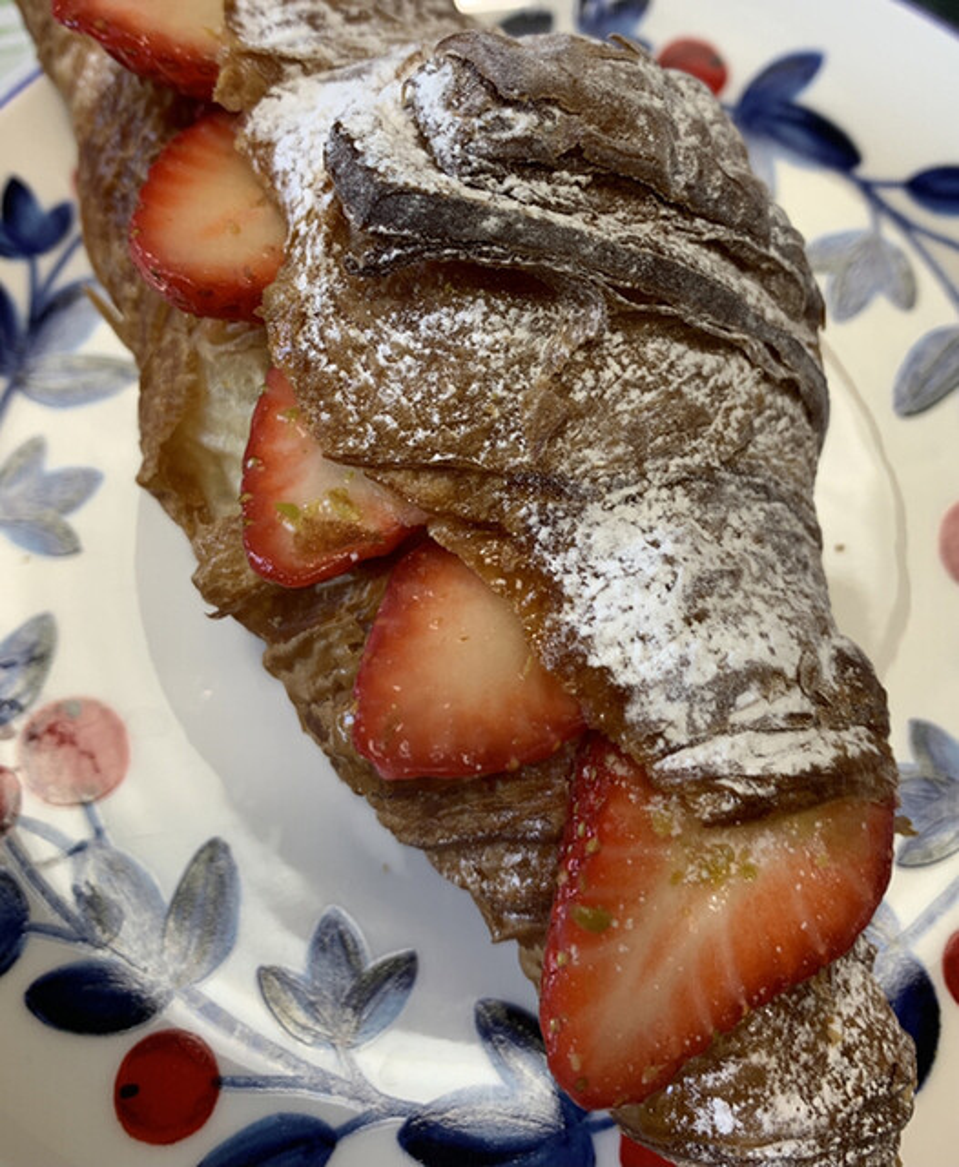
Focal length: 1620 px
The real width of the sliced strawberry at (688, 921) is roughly three centimetres.
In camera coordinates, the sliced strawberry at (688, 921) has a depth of sixteen centimetres.
